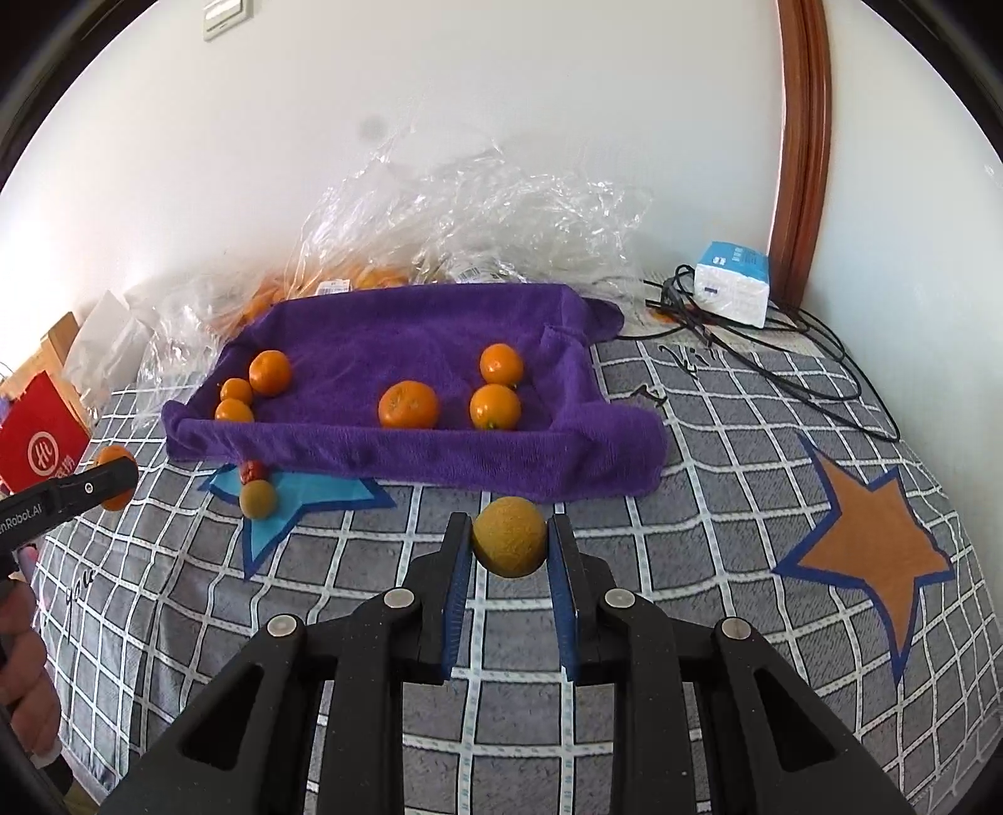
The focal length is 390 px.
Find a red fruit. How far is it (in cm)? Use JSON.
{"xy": [252, 471], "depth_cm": 22.4}
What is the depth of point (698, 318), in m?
0.370
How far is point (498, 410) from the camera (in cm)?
24.1
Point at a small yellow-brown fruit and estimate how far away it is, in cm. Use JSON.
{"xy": [509, 544], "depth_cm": 10.6}
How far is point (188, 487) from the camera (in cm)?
23.6
